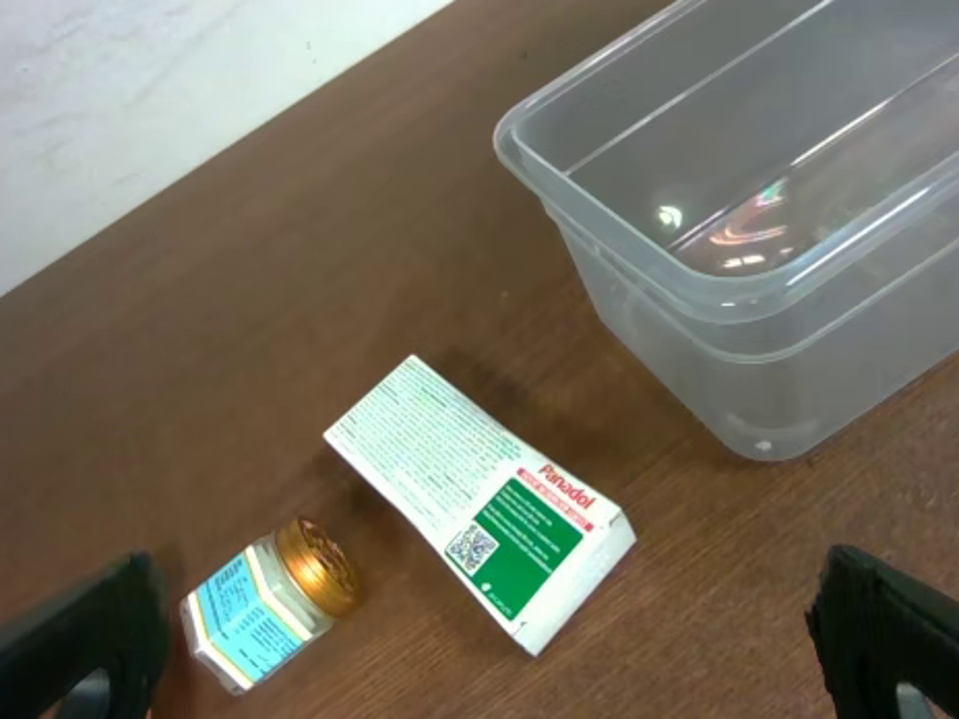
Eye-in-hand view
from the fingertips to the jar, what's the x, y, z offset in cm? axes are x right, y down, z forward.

[-7.2, 4.8, 12.8]

